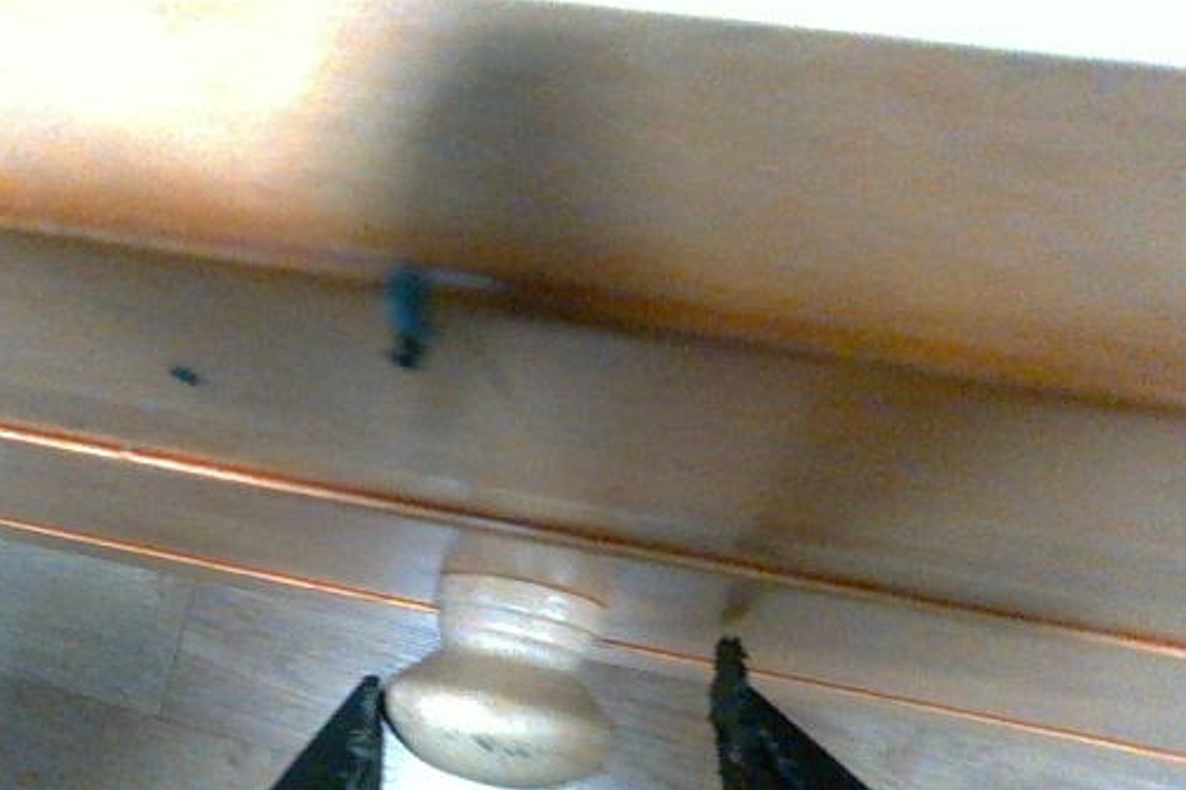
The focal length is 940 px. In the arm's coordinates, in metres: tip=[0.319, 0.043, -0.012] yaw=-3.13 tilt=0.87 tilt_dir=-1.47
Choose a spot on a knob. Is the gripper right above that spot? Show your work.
Knob: pixel (500, 708)
Where the gripper would land: (533, 701)
Gap right in the picture ≈ -0.003 m
Gap up in the picture ≈ -0.002 m
Picture right, in the arm's axes = (cos(yaw), sin(yaw)) = (cos(-3.13), sin(-3.13)) = (-1.000, -0.012)
Picture up, in the arm's axes = (-sin(yaw), cos(yaw)) = (0.012, -1.000)
Move = gap right · picture right + gap up · picture up = -0.003 · (-1.000, -0.012) + (-0.002) · (0.012, -1.000) = (0.003, 0.002) m
New position = tip + move = (0.319, 0.043) + (0.003, 0.002) = (0.322, 0.045) m
Distance to move = √(0.003² + 0.002²) = 0.004 m
Lined up (within 0.02 m)? 0.004 < 0.02, so yes
